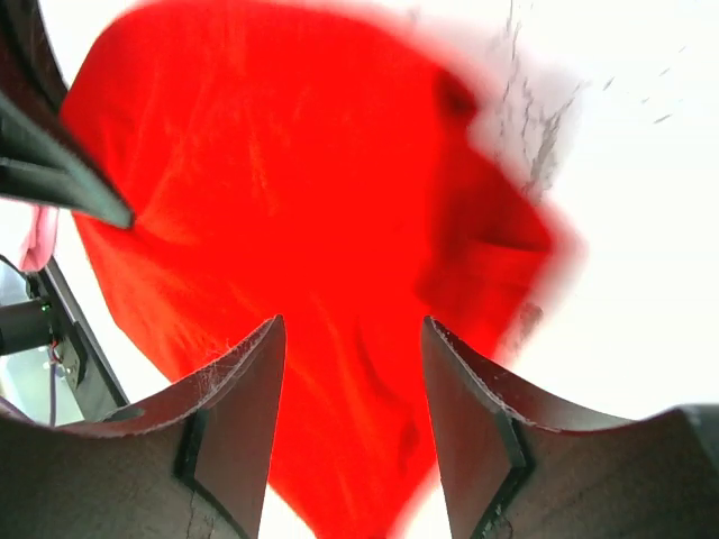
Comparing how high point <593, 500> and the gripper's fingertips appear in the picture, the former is lower.
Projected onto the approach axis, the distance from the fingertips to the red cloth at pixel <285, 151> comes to 107 mm.
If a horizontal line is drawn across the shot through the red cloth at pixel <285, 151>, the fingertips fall below it.
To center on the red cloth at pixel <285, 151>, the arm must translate left.
